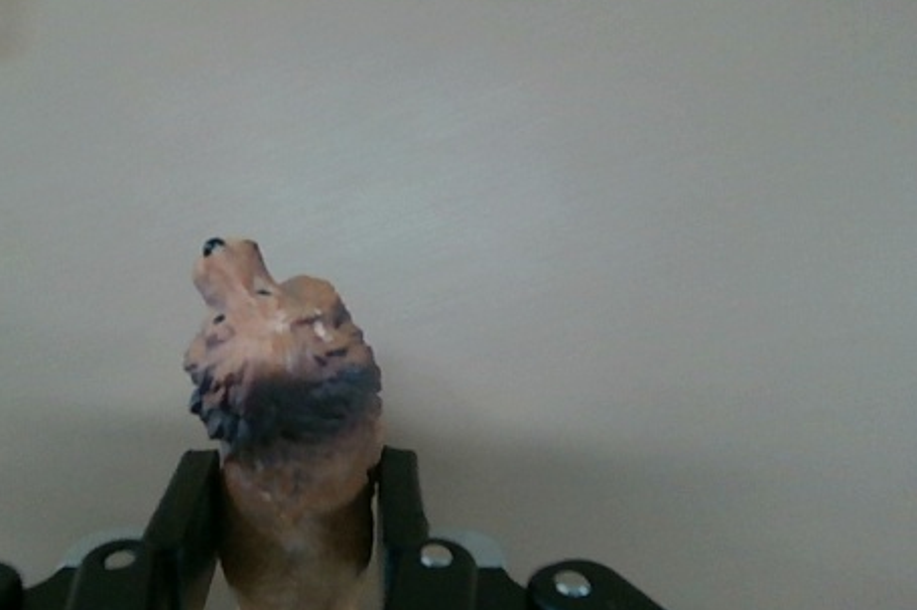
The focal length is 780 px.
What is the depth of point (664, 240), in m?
0.23
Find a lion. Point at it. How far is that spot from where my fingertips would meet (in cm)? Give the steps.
Where the fingertips would meet: pixel (295, 499), depth ≈ 16.4 cm
Lion: pixel (283, 367), depth ≈ 12.0 cm
Forward = object depth - fingertip depth = 12.0 - 16.4 = -4.4 cm
Right of the fingertips ≈ 0.1 cm
Down from the fingertips ≈ -3.7 cm
Total distance = sqrt(forward^2 + right^2 + down^2) = sqrt((-4.4)^2 + 0.1^2 + (-3.7)^2) = 5.7 cm
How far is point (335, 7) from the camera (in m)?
0.25
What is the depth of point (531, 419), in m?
0.23
